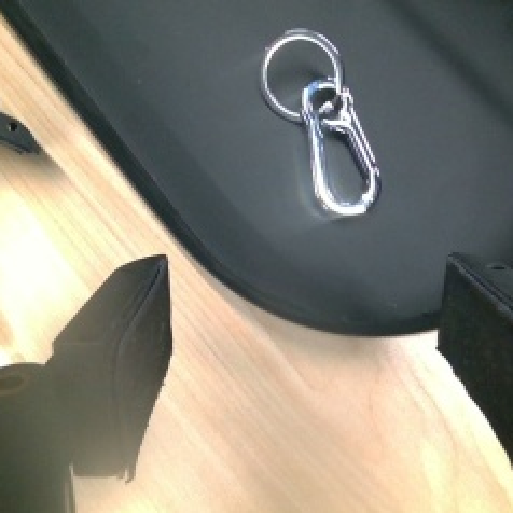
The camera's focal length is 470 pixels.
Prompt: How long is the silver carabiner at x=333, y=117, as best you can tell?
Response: 5.0 centimeters.

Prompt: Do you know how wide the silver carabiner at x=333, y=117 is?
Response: 2.1 centimeters.

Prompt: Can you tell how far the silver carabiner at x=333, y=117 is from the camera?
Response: 16.8 centimeters.

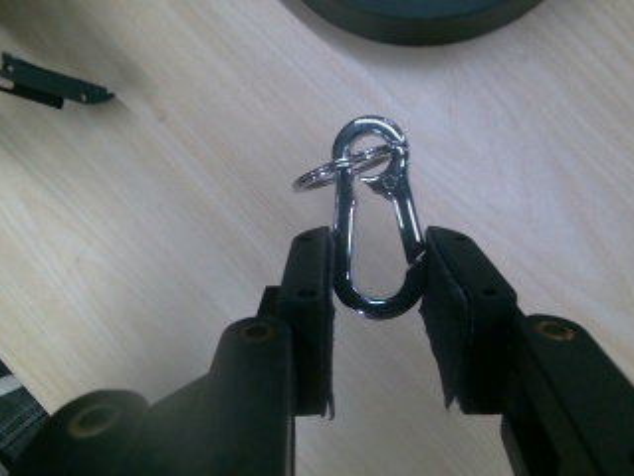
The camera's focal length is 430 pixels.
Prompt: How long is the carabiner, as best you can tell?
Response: 5.5 centimeters.

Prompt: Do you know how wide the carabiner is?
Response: 2.1 centimeters.

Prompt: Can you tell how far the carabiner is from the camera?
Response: 12.2 centimeters.

